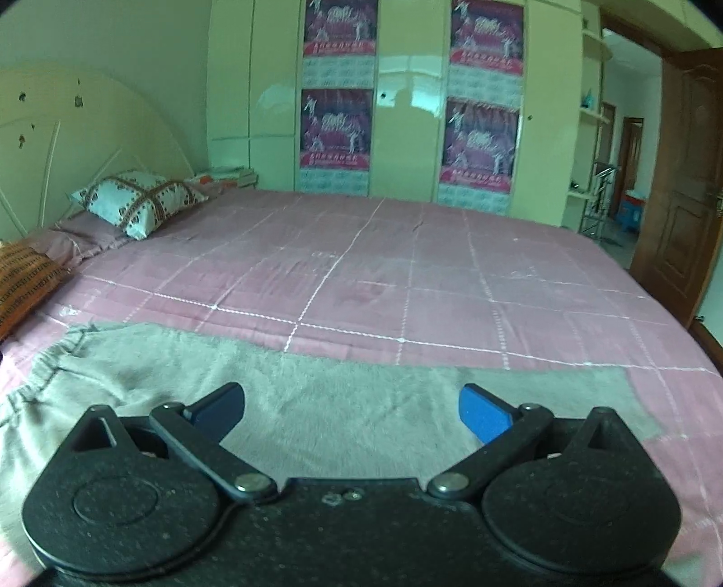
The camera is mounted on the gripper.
Input: Tell me the distance from the viewpoint to the grey fleece pants at pixel (316, 406). Report lengths in inches. A rough figure will do. Number only.
Output: 14
Input: Roughly how far is pixel (199, 271) from the pink checked bedspread at pixel (452, 279) in the actual scene? Report lengths in inches. A rough figure will do. Number only.
Output: 19
Input: How much more distant than the pink checked bedspread at pixel (452, 279) is pixel (299, 87)? Report lengths in inches. A rough figure will do. Number only.
Output: 32
Input: Please compare pixel (81, 290) and pixel (266, 81) and say which is nearer to the camera.
Output: pixel (81, 290)
Input: I want to know how far pixel (81, 290) is from the grey fleece pants at pixel (316, 406). Report lengths in inches. A rough figure will do. Number only.
Output: 23
